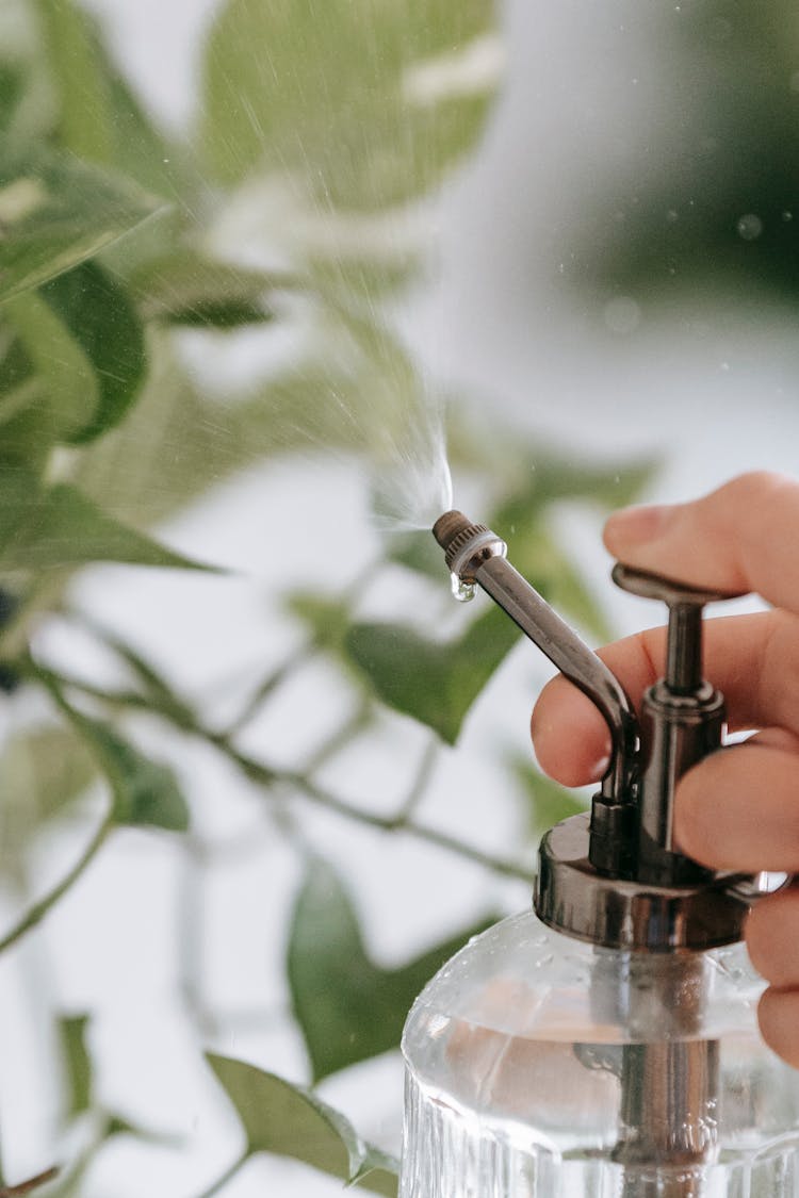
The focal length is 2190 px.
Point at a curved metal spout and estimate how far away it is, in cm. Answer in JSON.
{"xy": [548, 636], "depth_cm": 33.4}
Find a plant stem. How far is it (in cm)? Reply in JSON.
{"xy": [302, 777], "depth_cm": 42.0}
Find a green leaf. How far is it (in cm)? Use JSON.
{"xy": [349, 977], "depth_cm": 42.9}
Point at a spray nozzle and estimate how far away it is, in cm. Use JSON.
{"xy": [641, 774], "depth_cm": 33.3}
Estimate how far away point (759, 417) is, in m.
0.441
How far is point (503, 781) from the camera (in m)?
0.438
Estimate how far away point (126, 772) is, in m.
0.406
